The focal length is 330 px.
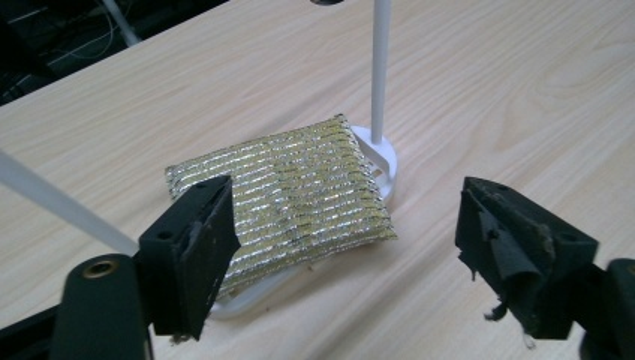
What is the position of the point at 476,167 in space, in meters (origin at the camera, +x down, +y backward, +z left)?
(-0.010, -0.237, -0.116)

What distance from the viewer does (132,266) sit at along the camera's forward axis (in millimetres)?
66

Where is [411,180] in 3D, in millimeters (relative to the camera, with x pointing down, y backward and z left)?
(0, -237, -68)

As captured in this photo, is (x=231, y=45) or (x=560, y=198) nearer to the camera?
(x=560, y=198)

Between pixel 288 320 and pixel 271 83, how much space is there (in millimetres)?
212

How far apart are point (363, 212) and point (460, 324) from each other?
84 millimetres

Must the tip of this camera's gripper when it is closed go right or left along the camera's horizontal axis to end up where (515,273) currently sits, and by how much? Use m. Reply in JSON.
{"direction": "right", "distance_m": 0.036}

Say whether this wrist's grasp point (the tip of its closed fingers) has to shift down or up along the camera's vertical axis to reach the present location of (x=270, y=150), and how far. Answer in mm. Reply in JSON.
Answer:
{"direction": "up", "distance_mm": 27}

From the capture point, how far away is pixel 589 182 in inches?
8.73

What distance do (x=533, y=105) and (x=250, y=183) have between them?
0.767ft

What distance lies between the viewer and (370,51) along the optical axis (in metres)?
0.324

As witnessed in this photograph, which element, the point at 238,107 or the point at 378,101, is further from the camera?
the point at 238,107

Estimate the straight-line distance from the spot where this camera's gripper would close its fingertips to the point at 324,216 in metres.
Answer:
0.082

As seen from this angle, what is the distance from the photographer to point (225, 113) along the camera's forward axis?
0.294 metres

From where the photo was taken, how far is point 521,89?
0.274 m

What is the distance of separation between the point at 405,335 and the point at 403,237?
2.32 inches

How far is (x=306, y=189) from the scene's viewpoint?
0.665 ft

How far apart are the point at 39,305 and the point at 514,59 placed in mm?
421

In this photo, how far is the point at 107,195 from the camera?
0.849ft

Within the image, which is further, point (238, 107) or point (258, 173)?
point (238, 107)

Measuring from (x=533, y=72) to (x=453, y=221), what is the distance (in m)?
0.170

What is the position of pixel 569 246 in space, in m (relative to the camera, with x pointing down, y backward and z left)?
(0.013, -0.065, -0.051)

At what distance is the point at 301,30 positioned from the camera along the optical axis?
0.350 metres

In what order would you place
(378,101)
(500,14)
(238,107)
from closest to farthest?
(378,101)
(238,107)
(500,14)

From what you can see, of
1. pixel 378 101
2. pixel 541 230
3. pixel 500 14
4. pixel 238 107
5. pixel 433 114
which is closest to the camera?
pixel 541 230

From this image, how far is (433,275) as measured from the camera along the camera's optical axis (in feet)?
0.655

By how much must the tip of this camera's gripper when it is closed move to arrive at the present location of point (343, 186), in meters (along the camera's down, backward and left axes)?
(-0.003, -0.089, -0.007)
